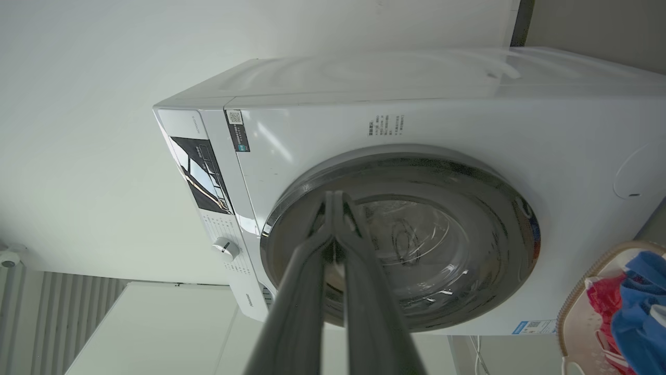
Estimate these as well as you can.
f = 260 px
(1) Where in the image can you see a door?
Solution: (406, 245)
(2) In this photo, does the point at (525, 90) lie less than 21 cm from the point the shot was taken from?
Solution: no
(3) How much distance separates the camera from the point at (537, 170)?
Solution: 37.8 cm
